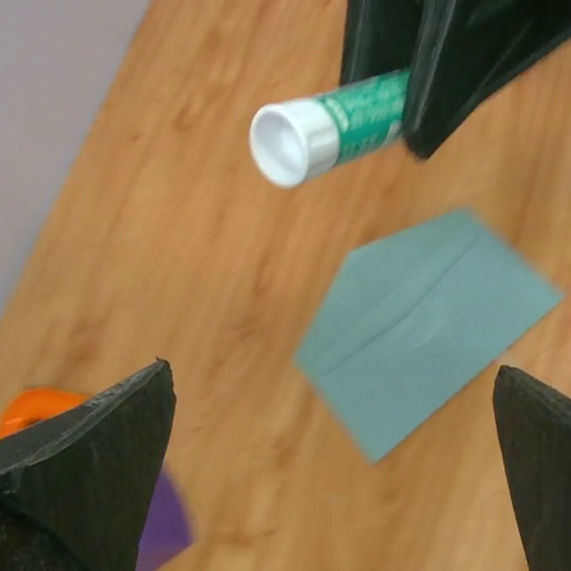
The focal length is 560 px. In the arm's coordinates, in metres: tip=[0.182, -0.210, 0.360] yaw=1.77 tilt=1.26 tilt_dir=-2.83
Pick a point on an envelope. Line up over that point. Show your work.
Envelope: pixel (435, 297)
Going straight down, the gripper lands at: (472, 471)
Gap right in the picture ≈ -0.022 m
Gap up in the picture ≈ 0.154 m
Picture right, in the arm's axes = (cos(yaw), sin(yaw)) = (cos(1.77), sin(1.77)) = (-0.198, 0.980)
Picture up, in the arm's axes = (-sin(yaw), cos(yaw)) = (-0.980, -0.198)
Move = gap right × picture right + gap up × picture up = -0.022 × (-0.198, 0.980) + 0.154 × (-0.980, -0.198) = (-0.147, -0.052) m
New position = tip + move = (0.182, -0.210) + (-0.147, -0.052) = (0.035, -0.262) m
Length of the move = √((-0.147)² + (-0.052)²) = 0.156 m
Lined up before moving (within 0.02 m)? 0.156 ≥ 0.02, so no
